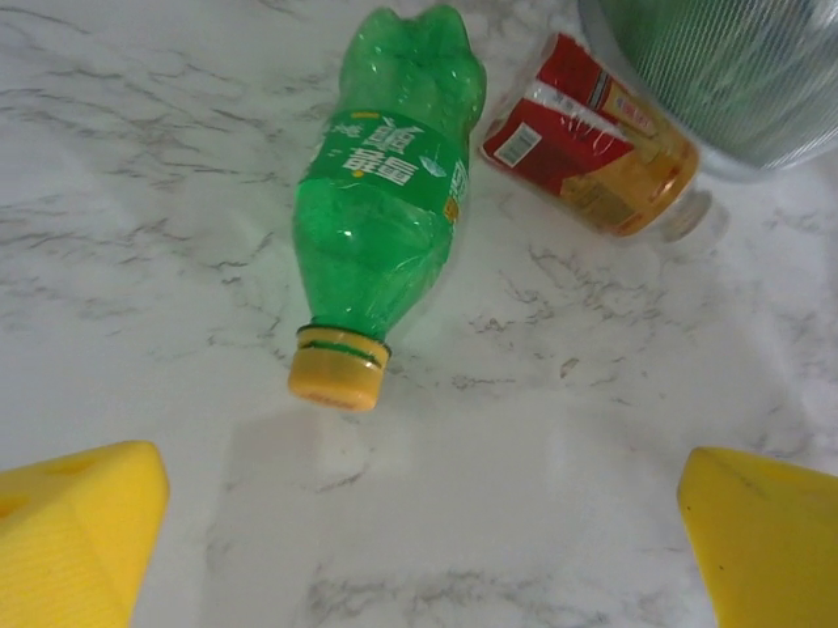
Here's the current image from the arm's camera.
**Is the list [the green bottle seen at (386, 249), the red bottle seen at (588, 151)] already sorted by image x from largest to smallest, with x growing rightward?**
no

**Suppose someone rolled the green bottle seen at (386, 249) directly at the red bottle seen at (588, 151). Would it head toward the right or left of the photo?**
right

